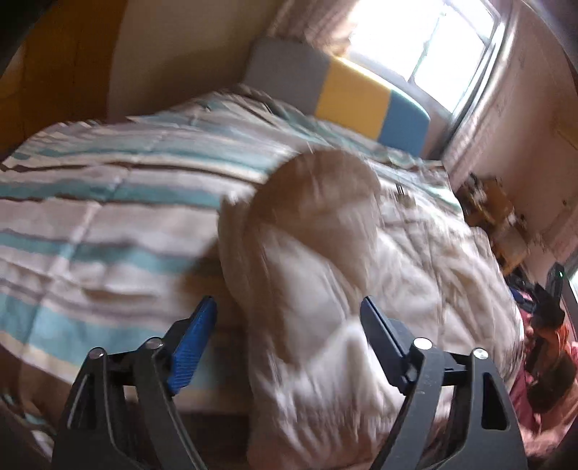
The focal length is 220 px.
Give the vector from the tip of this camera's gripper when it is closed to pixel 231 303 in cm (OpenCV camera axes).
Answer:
(-4.8, 1.7, 4.6)

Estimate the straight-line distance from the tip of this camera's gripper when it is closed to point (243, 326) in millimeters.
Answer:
61

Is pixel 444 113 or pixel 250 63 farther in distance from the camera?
pixel 444 113

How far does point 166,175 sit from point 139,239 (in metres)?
0.121

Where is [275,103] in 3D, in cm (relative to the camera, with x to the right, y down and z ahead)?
(-6.0, -59.1, 82.2)

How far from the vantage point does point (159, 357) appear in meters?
0.062

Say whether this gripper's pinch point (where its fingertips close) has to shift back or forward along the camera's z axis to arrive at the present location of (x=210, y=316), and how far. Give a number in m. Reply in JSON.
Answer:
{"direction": "back", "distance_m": 0.030}

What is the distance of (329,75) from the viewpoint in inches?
32.64

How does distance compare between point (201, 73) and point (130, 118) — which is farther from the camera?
point (201, 73)

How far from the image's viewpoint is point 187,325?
83mm

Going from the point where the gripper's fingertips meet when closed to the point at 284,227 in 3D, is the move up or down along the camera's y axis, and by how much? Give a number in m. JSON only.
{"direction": "up", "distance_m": 0.045}

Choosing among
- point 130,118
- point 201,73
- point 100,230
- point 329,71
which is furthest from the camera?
point 201,73

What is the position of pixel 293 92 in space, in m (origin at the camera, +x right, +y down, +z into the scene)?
(0.017, -0.679, 0.854)

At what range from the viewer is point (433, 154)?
141.7 cm

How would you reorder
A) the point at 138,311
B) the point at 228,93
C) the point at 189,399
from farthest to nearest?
the point at 228,93 > the point at 138,311 > the point at 189,399

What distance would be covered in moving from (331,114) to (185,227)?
98.1 centimetres

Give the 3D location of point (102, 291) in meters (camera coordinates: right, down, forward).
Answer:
(-0.161, 0.043, 0.138)

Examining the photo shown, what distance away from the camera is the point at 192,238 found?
0.212 meters

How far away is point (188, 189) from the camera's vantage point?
0.855 ft

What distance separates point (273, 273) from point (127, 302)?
12.7 centimetres

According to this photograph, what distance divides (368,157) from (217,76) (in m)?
0.970

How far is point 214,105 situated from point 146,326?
2.274 feet

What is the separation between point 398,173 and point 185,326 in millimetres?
997

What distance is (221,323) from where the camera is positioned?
162 mm

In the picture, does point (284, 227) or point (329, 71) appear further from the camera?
point (329, 71)

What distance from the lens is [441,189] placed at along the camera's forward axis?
97.9 centimetres

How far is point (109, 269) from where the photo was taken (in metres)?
0.153
